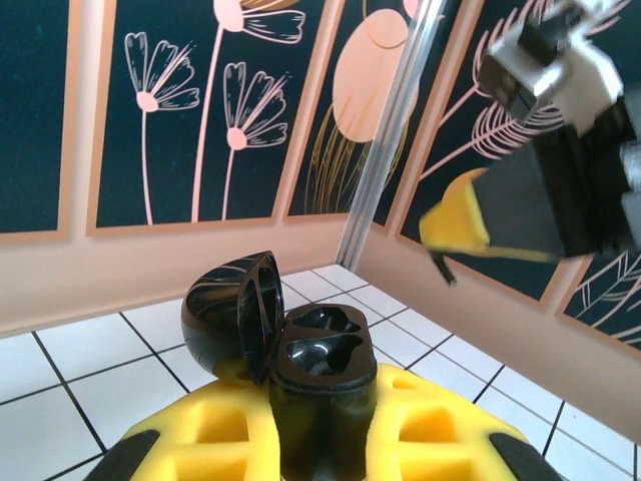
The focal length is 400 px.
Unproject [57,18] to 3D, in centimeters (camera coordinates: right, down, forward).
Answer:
(-25.7, -22.0, 38.6)

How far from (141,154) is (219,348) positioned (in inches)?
19.61

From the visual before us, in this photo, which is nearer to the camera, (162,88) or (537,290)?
(162,88)

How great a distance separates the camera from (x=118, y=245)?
0.53 metres

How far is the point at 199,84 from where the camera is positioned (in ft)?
1.72

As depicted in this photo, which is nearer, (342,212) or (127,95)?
(127,95)

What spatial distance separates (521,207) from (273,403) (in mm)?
166

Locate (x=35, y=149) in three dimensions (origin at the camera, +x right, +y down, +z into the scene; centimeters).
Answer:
(-30.1, -9.9, 41.7)

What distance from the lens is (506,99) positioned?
0.23m

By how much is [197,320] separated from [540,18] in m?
0.22

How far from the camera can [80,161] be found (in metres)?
0.46

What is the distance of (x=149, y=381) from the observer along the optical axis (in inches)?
17.42

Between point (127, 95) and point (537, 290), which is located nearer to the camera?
point (127, 95)

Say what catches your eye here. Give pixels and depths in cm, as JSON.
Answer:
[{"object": "black earbud", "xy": [442, 267], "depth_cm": 23.1}, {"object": "black charging case", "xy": [321, 351], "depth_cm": 8.7}]

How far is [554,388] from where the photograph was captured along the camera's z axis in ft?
2.34

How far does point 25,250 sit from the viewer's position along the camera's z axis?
451 mm

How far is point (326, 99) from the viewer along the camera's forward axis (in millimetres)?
710

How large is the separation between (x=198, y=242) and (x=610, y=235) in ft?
1.83
